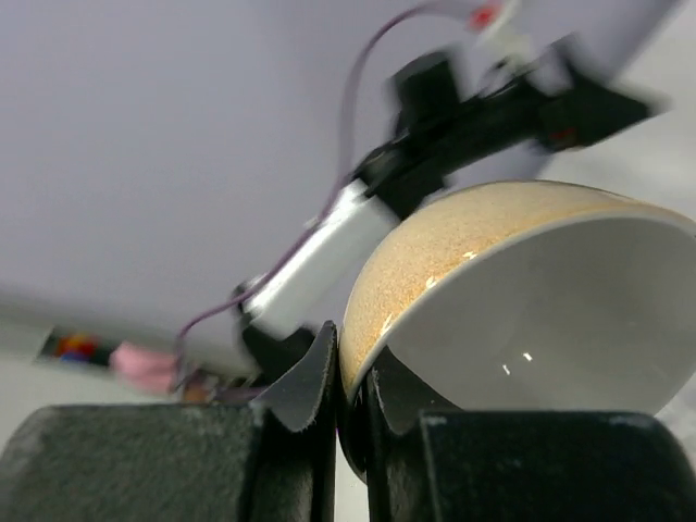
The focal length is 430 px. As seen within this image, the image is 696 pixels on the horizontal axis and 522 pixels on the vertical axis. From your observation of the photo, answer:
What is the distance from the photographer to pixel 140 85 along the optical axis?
58.4 cm

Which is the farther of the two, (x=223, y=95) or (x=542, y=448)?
(x=223, y=95)

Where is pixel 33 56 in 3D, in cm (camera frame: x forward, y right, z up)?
(53.7, -41.1, 26.9)

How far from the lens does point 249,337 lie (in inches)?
17.99

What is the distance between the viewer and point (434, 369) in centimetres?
17.6

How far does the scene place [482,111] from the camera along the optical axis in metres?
0.433

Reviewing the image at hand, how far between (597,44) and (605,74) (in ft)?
0.176

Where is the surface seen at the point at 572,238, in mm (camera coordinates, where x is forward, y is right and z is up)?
(159, 81, 11)

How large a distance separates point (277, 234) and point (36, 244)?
374 mm

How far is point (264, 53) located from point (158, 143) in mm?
204

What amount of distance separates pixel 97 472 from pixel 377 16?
70.5 cm

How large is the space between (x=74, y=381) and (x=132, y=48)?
2381 mm

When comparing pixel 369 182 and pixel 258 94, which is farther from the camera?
pixel 258 94

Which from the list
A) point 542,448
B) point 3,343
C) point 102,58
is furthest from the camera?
point 3,343

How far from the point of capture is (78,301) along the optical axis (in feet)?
2.389

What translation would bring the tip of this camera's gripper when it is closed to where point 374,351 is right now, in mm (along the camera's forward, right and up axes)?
(-50, 6, -2)

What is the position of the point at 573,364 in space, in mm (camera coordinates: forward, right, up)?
(182, 93, -41)

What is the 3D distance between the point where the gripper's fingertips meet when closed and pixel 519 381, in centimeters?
8.7

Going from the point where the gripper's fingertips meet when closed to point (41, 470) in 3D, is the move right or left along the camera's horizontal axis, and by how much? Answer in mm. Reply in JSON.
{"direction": "left", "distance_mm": 21}

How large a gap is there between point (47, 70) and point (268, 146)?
298mm

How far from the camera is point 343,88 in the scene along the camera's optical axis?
663 millimetres

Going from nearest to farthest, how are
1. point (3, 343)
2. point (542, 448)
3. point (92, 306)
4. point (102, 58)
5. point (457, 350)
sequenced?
point (542, 448), point (457, 350), point (102, 58), point (92, 306), point (3, 343)

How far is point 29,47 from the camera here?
53.1 cm

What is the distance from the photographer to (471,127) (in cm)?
43.2

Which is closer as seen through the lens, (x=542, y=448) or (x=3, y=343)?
(x=542, y=448)

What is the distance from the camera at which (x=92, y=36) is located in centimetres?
54.2

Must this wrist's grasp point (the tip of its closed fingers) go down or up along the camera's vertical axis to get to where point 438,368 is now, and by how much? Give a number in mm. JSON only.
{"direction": "down", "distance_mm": 24}
